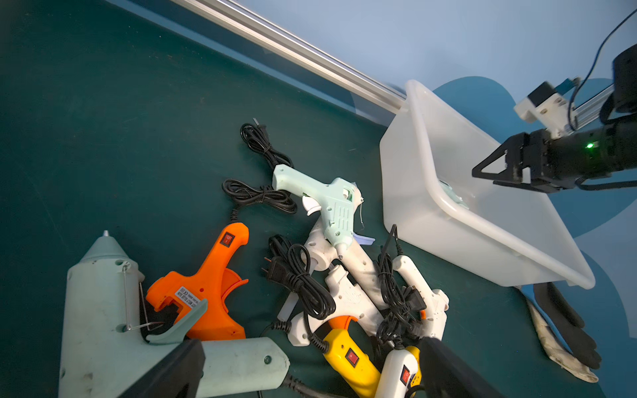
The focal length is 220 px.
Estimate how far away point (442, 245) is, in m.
0.350
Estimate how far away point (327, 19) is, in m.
0.390
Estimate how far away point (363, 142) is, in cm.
45.3
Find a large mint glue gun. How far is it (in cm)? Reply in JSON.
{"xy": [334, 198], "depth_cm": 27.1}
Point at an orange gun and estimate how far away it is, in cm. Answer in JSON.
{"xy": [176, 289], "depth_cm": 18.9}
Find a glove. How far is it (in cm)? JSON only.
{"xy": [565, 322], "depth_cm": 44.4}
